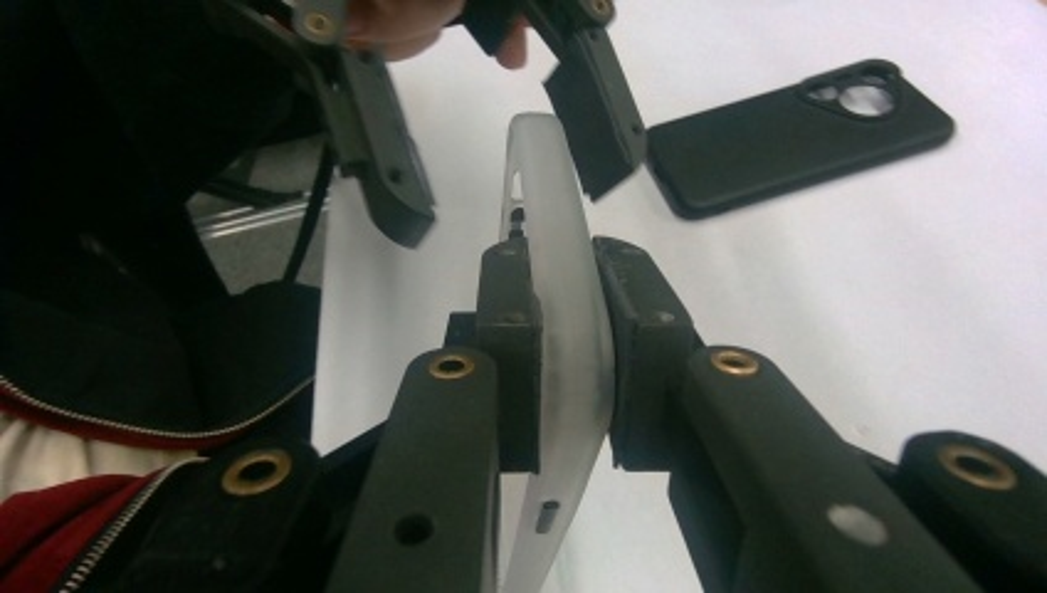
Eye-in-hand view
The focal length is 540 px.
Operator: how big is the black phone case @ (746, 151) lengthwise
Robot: 16.3 centimeters
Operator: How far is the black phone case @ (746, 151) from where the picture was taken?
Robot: 31.4 centimeters
